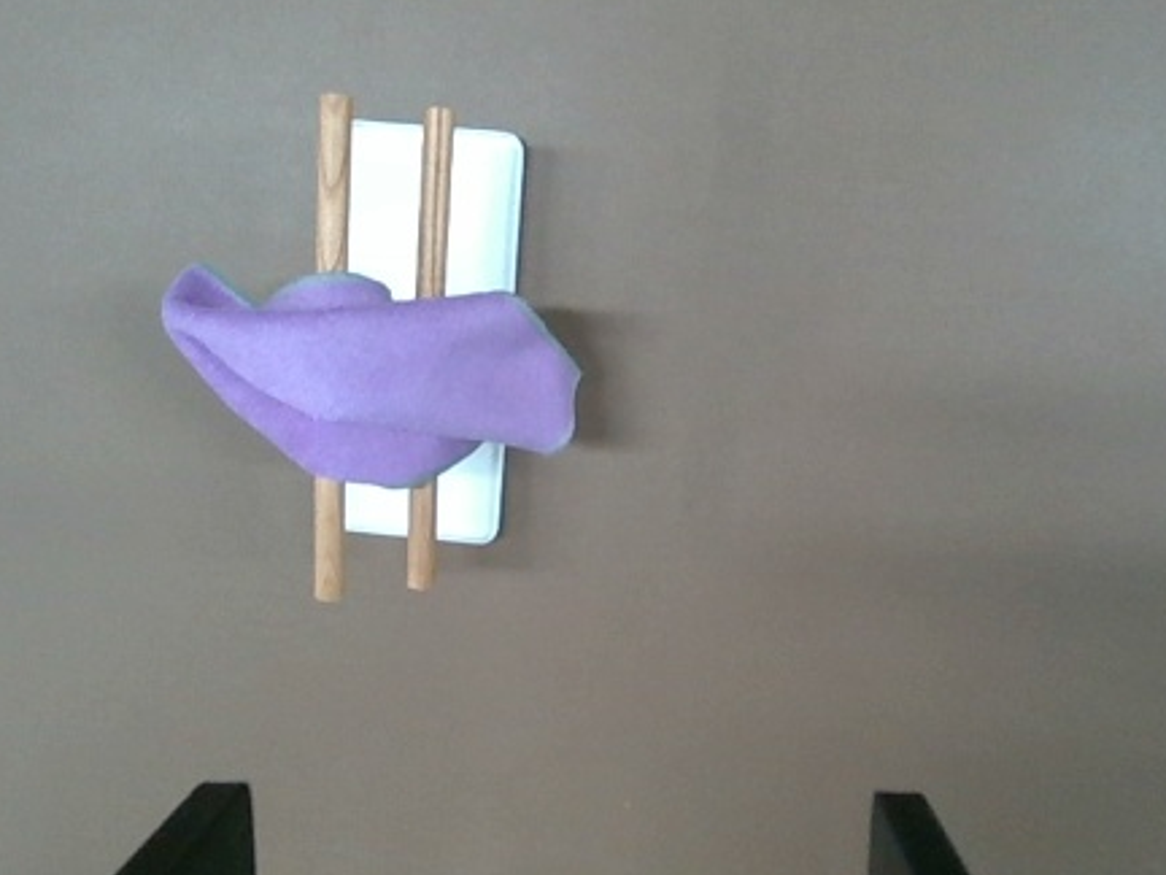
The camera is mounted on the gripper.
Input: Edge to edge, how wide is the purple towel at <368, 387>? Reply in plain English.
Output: The width across the purple towel at <368, 387> works out to 92 mm.
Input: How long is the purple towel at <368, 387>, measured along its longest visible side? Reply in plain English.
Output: The object referred to as the purple towel at <368, 387> is roughly 188 mm long.
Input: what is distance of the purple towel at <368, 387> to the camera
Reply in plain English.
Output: From the lens, the purple towel at <368, 387> is about 482 mm away.
